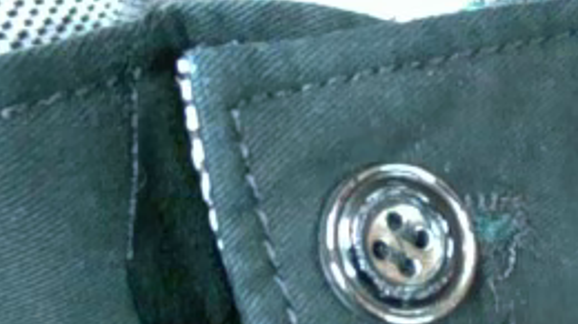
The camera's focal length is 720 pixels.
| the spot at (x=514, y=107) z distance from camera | 9.1 centimetres |
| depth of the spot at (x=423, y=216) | 8.3 centimetres |
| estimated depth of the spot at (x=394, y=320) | 8.0 centimetres |
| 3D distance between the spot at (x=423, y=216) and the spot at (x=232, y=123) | 2.4 centimetres |
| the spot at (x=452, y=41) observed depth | 8.8 centimetres |
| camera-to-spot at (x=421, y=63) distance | 8.6 centimetres |
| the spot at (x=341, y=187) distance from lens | 8.1 centimetres |
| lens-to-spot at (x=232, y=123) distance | 8.0 centimetres |
